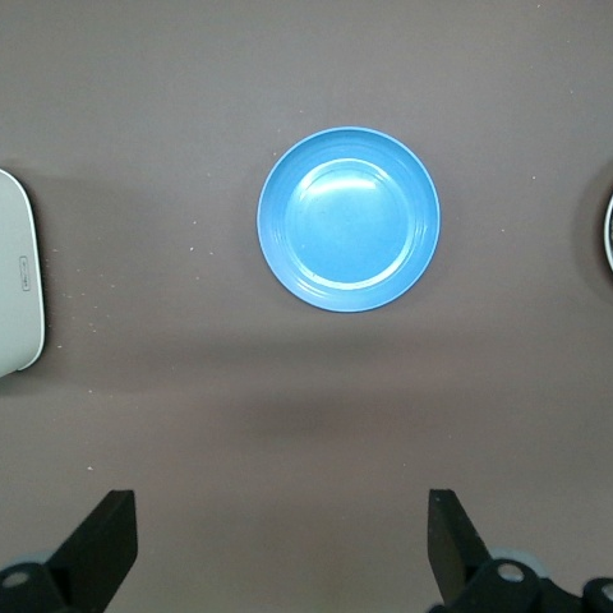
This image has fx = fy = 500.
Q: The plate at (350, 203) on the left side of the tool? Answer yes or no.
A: no
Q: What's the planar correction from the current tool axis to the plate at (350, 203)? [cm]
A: right 4.8cm, then up 14.8cm
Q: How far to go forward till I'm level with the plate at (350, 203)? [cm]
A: approximately 40.4cm
